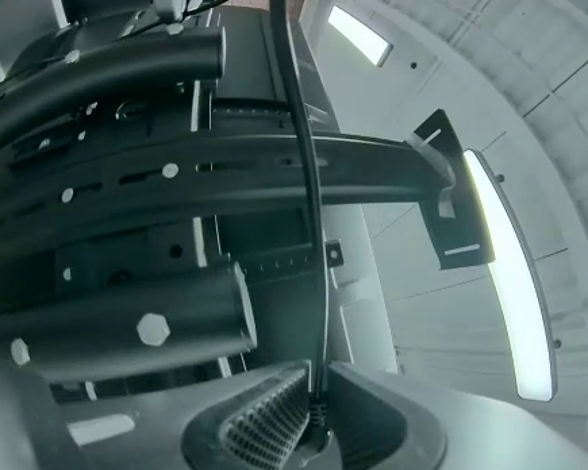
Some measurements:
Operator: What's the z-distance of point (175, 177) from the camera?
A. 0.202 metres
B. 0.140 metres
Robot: B. 0.140 metres
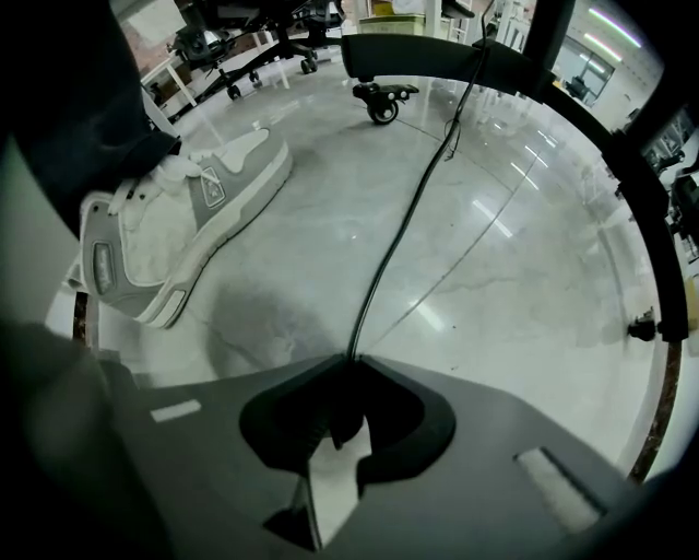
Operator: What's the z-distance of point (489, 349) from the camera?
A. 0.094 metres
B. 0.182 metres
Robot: A. 0.094 metres
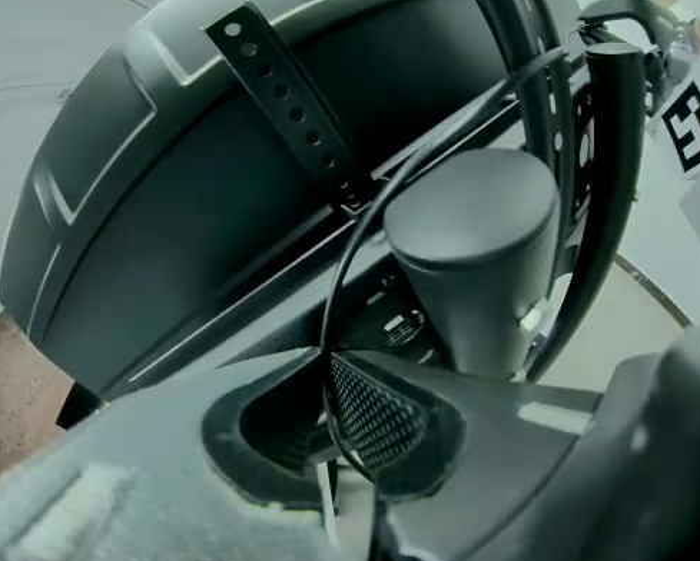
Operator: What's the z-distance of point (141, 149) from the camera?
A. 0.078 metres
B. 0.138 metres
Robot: A. 0.078 metres
